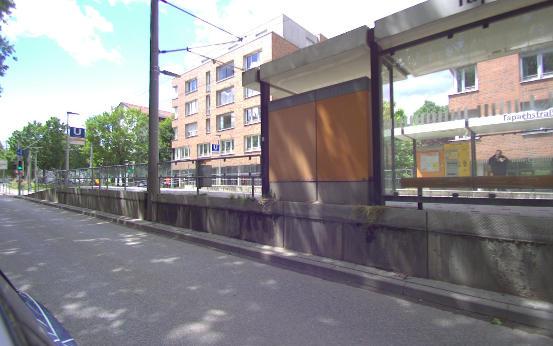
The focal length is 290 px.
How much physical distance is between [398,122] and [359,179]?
3.16ft

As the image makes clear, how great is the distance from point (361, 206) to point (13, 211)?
1593cm

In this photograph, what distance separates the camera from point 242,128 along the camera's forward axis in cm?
2997

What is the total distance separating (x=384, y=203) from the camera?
15.0ft

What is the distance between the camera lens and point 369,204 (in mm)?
4204

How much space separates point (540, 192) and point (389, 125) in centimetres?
181

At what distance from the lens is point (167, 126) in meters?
42.6

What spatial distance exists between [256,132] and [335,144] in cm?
2446

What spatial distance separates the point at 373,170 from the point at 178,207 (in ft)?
17.4

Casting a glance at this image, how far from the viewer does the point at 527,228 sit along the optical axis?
3035 mm

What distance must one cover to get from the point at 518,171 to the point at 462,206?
0.83m

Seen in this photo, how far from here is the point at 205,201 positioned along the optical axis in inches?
266

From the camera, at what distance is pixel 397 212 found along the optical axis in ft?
12.8

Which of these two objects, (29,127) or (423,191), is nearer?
(423,191)

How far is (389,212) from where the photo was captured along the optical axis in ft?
13.0

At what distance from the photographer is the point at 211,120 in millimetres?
33668

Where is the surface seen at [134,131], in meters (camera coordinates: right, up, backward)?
(-24.45, 7.00, -50.88)

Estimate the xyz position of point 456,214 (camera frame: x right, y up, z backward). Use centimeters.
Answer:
(221, -50, -345)

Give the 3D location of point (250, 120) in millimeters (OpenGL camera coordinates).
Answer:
(-2305, 5287, -30081)

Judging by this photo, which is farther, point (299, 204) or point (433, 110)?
point (299, 204)

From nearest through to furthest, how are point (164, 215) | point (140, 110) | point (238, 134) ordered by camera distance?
point (164, 215) < point (238, 134) < point (140, 110)

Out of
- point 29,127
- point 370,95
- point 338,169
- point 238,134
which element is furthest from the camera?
point 29,127
